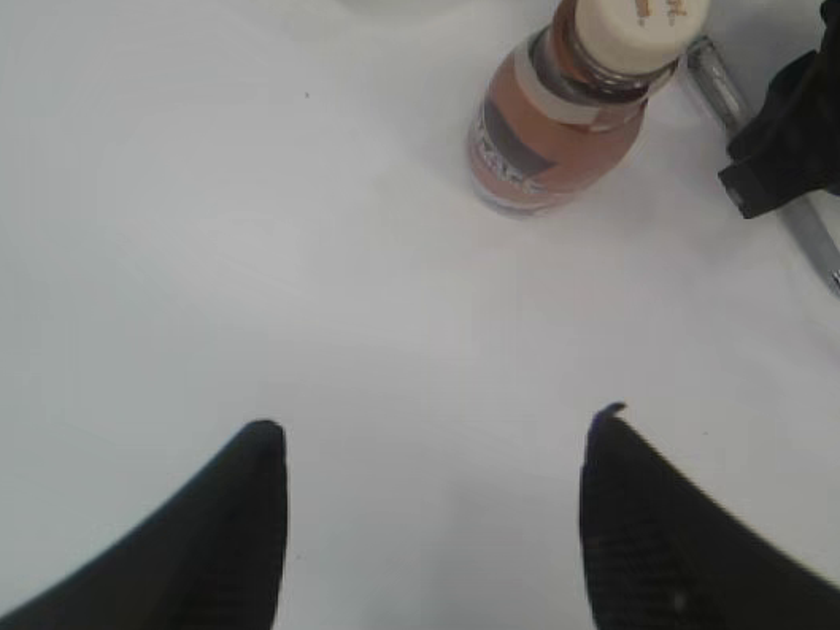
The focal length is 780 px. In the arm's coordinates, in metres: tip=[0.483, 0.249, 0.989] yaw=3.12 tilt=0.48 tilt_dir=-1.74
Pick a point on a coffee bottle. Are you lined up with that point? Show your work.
Coffee bottle: pixel (572, 105)
Going straight down, the gripper lands at: (391, 395)
Offset right in the picture ≈ 0.051 m
Offset up in the picture ≈ 0.095 m
Picture right, in the arm's axes = (cos(yaw), sin(yaw)) = (cos(3.12), sin(3.12)) = (-1.000, 0.022)
Picture up, in the arm's axes = (-sin(yaw), cos(yaw)) = (-0.022, -1.000)
Move = offset right * picture right + offset up * picture up = 0.051 * (-1.000, 0.022) + 0.095 * (-0.022, -1.000) = (-0.053, -0.094) m
Goal = tip + move = (0.483, 0.249) + (-0.053, -0.094) = (0.430, 0.155) m
Length of the move = sqrt((-0.053)^2 + (-0.094)^2) = 0.108 m
Lined up (within 0.02 m)? 0.108 >= 0.02, so no
